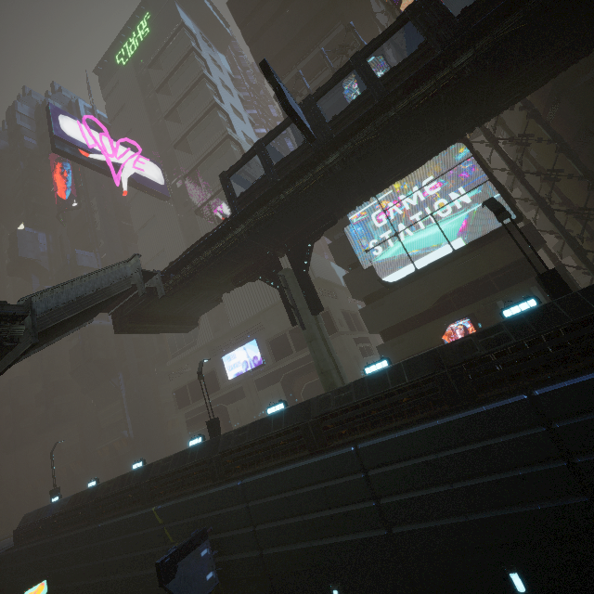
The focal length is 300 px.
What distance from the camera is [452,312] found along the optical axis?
68.0 ft

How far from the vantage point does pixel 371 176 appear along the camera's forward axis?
1559 centimetres

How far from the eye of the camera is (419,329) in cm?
2047

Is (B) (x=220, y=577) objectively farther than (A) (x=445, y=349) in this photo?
Yes

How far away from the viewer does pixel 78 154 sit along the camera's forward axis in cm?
3269

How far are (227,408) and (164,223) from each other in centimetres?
2716

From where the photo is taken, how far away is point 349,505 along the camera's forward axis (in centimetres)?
1127

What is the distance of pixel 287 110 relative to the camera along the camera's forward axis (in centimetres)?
1178

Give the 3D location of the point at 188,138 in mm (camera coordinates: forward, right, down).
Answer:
(42625, -15518, -22711)

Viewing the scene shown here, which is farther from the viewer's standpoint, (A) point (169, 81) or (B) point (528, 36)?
(A) point (169, 81)

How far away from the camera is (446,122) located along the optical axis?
45.5 feet

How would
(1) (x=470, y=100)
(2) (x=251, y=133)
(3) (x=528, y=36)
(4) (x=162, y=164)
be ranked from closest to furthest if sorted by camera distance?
(3) (x=528, y=36) < (1) (x=470, y=100) < (4) (x=162, y=164) < (2) (x=251, y=133)

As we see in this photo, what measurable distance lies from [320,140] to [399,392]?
11692mm

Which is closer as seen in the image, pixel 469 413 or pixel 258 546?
pixel 469 413

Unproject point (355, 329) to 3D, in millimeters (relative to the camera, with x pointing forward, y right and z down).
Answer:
(33188, 6586, 3578)

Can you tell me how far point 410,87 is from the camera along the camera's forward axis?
12.2 m

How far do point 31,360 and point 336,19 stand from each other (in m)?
65.4

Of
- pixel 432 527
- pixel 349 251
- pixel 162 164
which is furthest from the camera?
pixel 162 164

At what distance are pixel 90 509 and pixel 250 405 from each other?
15124 millimetres

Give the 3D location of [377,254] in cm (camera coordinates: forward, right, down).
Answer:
(2216, 599, -315)

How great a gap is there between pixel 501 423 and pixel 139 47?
70399 mm

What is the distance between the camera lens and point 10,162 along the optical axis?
6444cm

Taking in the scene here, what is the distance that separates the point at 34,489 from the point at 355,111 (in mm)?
72195
